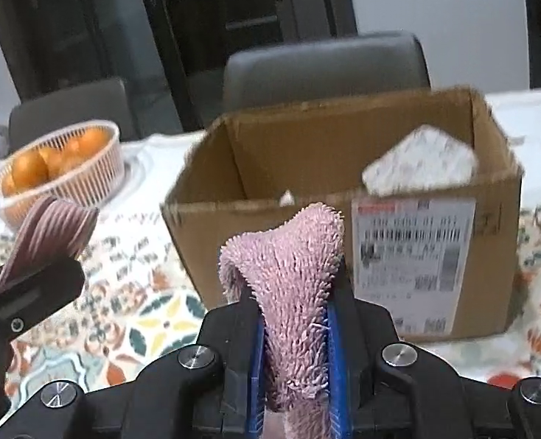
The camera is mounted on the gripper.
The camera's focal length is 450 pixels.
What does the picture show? A gripper holding fuzzy pink fabric in front of an open cardboard box on a floral-covered table.
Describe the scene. A black gripper holds a fuzzy pink piece of fabric in front of an open cardboard box on a table with a floral cloth. A basket of orange fruit sits to the left, and dark chairs stand behind the table. Another black gripper part and more pinkish fabric show at the left edge.
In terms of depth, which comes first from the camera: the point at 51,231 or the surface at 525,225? the point at 51,231
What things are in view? cardboard box, fuzzy pink fabric, basket of oranges, floral tablecloth, dark chairs, black gripper parts
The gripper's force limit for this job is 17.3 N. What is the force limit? 17.3 N
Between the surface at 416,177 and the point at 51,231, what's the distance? roughly 26 centimetres
